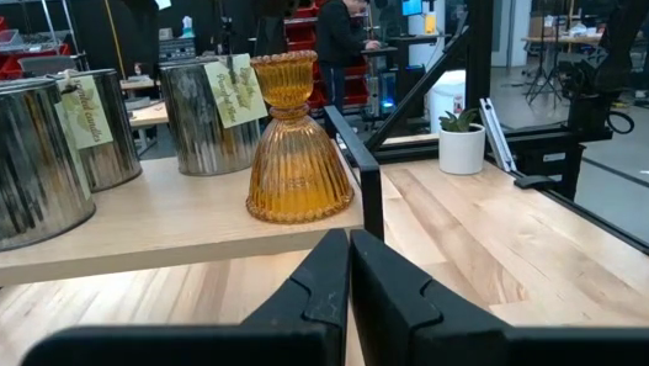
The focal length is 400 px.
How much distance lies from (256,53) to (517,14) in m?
4.17

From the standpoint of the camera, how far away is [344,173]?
242mm

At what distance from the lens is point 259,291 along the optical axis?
43.4cm

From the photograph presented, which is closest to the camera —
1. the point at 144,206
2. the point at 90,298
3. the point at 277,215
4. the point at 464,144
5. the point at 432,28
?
the point at 277,215

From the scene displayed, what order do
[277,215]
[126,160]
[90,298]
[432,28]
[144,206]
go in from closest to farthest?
[277,215], [144,206], [126,160], [90,298], [432,28]

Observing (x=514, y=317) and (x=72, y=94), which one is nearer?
(x=72, y=94)

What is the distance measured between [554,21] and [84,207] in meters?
4.16

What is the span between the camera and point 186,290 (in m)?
0.45

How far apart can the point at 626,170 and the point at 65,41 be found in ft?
13.91

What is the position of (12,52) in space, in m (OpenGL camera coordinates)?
(-2.198, 0.920, -2.709)

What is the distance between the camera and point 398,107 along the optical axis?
76.2cm

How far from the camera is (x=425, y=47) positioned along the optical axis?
3584 mm

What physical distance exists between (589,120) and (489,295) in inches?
20.93

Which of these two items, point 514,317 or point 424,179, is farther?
point 424,179

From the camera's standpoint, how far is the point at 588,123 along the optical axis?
29.28 inches

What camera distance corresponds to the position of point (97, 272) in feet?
0.68

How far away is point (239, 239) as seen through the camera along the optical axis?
0.693 feet

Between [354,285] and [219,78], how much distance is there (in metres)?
0.25

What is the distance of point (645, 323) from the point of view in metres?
0.33

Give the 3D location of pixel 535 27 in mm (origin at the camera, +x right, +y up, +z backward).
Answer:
(1934, 1427, -3692)

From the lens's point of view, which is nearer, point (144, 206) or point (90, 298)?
point (144, 206)

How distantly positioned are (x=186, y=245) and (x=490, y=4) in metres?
0.69

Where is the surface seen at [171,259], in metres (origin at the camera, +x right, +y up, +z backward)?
(-0.082, -0.041, -0.210)
